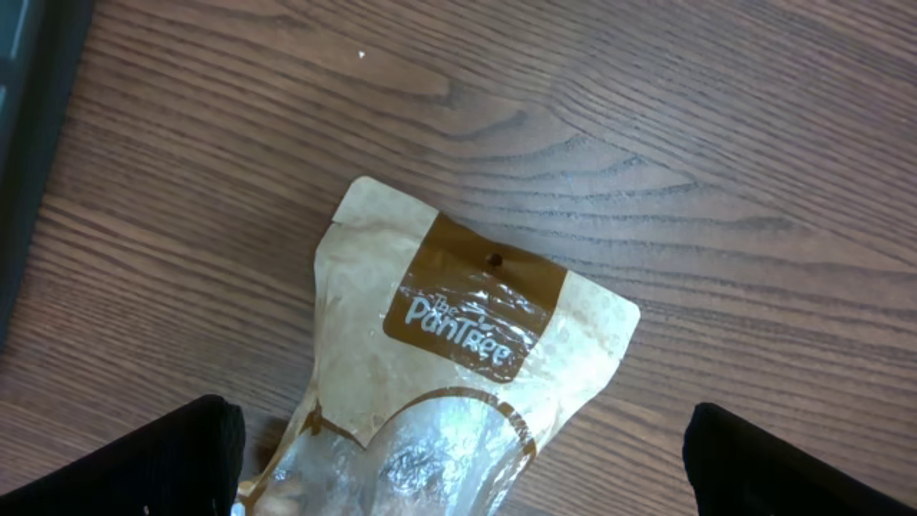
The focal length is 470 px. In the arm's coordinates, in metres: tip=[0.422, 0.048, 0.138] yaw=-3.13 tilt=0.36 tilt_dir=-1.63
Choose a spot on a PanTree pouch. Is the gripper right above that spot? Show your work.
PanTree pouch: at (473, 337)
Going straight down, the gripper lands at: (452, 307)
Gap right in the picture: about 0.011 m
Gap up in the picture: about -0.014 m
Picture right, in the arm's axes = (cos(yaw), sin(yaw)) = (cos(-3.13), sin(-3.13)) = (-1.000, -0.012)
Picture up, in the arm's axes = (-sin(yaw), cos(yaw)) = (0.012, -1.000)
Move = gap right * picture right + gap up * picture up = 0.011 * (-1.000, -0.012) + (-0.014) * (0.012, -1.000) = (-0.011, 0.014) m
Goal = tip + move = (0.422, 0.048) + (-0.011, 0.014) = (0.411, 0.062) m
Distance to move = sqrt((-0.011)^2 + 0.014^2) = 0.018 m
Lined up (within 0.02 m)? 0.018 < 0.02, so yes
